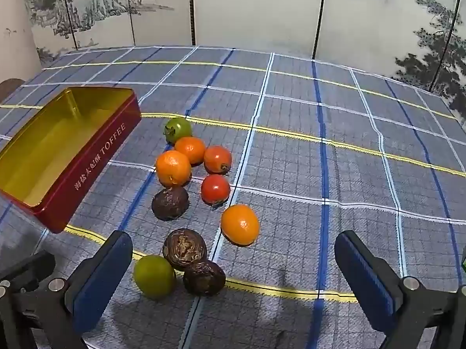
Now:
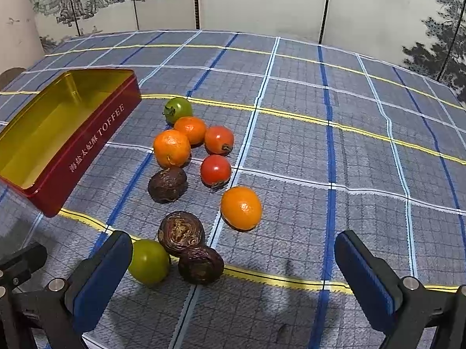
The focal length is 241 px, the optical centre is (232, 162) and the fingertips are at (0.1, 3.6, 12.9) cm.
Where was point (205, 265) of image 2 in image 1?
[208, 278]
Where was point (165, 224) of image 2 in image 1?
[169, 241]
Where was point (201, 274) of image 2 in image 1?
[205, 286]
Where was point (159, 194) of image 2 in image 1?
[163, 213]
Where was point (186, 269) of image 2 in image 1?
[190, 282]
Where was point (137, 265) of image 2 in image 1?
[144, 279]
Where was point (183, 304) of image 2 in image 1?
[187, 315]
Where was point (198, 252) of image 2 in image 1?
[201, 267]
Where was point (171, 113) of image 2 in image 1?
[171, 134]
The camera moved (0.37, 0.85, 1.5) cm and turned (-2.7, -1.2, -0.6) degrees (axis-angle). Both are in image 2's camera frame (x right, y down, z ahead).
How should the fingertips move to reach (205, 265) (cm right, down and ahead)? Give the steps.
In image 1: (208, 278)
Lens distortion: too large to triangulate
Estimated depth ≈ 16.8 cm
Right of the camera ≈ -2.0 cm
Down from the camera ≈ 7.7 cm
Offset = (right, down, depth) − fingertips = (-2.0, 7.7, 16.8) − (0.1, 3.6, 12.9) = (-2.1, 4.1, 3.9) cm
Would closing now pinch that exact spot? no
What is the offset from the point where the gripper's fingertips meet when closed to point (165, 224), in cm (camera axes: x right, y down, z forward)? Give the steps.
In image 1: (169, 241)
Lens distortion: small
Without the rotation = (169, 241) rotated by (2.7, 1.2, 0.6) degrees = (174, 228)
Parallax in x = 174 − 165 = 9 px, too small to triangulate
Estimated depth ≈ 19.2 cm
Right of the camera ≈ -5.7 cm
Down from the camera ≈ 5.2 cm
Offset = (right, down, depth) − fingertips = (-5.7, 5.2, 19.2) − (0.1, 3.6, 12.9) = (-5.8, 1.6, 6.3) cm
Would closing now pinch that exact spot? no
